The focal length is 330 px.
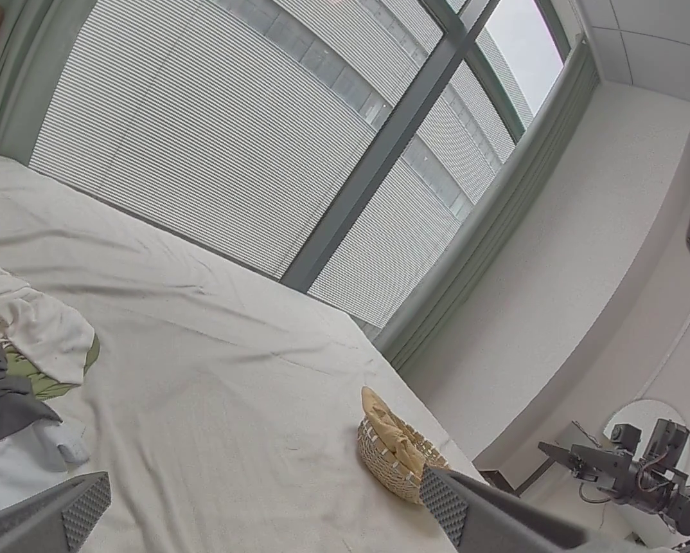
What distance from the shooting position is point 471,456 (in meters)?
1.869

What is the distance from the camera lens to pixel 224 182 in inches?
53.23

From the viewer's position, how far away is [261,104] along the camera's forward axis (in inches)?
51.20

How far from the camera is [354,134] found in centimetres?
161.4

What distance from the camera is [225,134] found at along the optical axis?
1270 millimetres

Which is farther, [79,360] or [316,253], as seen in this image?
[316,253]

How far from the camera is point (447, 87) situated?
1675 mm

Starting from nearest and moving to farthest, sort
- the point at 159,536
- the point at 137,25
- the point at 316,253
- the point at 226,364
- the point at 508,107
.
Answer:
the point at 159,536 < the point at 226,364 < the point at 137,25 < the point at 316,253 < the point at 508,107

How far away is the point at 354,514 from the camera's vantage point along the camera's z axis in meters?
0.520

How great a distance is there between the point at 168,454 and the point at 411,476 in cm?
46.6

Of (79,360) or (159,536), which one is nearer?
(159,536)

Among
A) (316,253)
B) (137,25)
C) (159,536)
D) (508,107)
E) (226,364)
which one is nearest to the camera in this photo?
(159,536)

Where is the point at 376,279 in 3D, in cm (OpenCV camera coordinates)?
(18.3, 1.6, 194.2)

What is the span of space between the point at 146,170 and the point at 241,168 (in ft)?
1.339

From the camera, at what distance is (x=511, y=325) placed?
2034 millimetres

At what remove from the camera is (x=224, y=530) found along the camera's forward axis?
13.21 inches

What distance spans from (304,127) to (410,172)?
61.1 centimetres

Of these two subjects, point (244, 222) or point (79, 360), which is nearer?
point (79, 360)

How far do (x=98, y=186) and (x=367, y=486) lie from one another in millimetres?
1351

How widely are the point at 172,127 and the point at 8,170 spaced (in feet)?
2.071

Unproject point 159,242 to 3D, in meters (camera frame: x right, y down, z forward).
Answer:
(-0.624, -0.127, 1.021)

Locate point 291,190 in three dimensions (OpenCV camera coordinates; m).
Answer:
(-0.239, -0.408, 1.556)

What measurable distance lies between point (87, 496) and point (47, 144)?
55.46 inches
